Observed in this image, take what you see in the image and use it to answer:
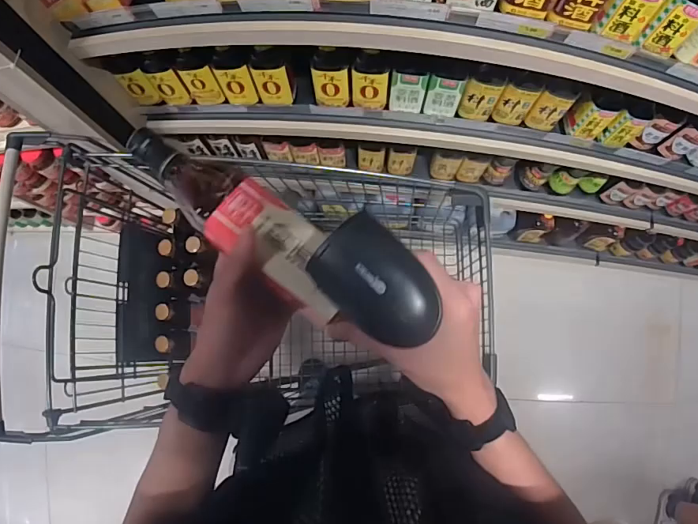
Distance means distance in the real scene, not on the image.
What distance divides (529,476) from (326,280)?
0.839ft

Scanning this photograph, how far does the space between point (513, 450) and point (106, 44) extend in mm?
714

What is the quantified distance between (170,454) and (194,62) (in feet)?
1.939

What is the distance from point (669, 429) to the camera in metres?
1.574

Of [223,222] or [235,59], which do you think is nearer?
[223,222]

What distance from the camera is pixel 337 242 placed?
342mm

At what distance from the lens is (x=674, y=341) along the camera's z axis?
5.201 feet

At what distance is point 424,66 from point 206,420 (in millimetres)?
585

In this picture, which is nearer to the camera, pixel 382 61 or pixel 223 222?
pixel 223 222

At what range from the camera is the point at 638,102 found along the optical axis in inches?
26.30

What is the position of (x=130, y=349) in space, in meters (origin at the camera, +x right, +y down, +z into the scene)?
(-0.412, 0.156, 0.840)

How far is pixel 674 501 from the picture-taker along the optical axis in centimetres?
137.1

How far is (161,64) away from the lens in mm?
706

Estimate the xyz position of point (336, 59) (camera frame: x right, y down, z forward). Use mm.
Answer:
(-20, -309, 697)

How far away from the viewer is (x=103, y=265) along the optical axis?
0.817 m

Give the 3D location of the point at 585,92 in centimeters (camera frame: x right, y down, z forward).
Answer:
(38.2, -28.6, 69.8)

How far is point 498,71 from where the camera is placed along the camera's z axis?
2.213ft

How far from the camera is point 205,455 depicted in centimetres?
37.4

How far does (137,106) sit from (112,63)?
142mm

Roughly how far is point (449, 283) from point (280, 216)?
5.67 inches
